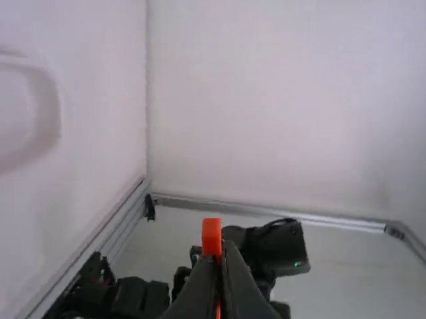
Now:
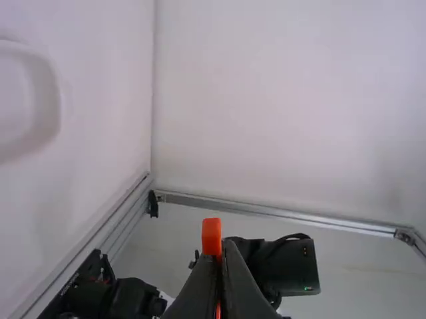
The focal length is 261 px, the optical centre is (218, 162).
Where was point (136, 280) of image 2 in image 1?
[136, 279]
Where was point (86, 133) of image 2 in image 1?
[83, 140]
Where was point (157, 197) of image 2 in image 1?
[153, 200]
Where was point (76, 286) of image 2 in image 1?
[78, 287]
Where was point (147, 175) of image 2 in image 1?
[143, 179]
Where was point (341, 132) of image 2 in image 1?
[331, 133]
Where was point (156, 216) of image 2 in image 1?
[153, 219]
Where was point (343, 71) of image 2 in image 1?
[330, 74]
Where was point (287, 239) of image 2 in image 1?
moved
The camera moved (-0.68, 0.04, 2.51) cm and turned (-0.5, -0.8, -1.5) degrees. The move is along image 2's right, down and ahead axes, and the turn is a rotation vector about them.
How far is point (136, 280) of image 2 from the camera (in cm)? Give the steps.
In image 1: (136, 279)
Lens distortion: small
With the camera's turn undone = (136, 279) rotated by (0.5, 0.8, 1.5) degrees = (137, 274)
Shift in y = 274 − 280 = -6 px, too small to triangulate
Depth by eye ≈ 47.9 cm
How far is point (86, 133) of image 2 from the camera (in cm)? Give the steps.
In image 1: (83, 140)
Lens distortion: small
With the camera's turn undone = (83, 140) rotated by (0.5, 0.8, 1.5) degrees = (88, 134)
Shift in x = 88 − 86 = 2 px, too small to triangulate
Depth by eye ≈ 53.9 cm
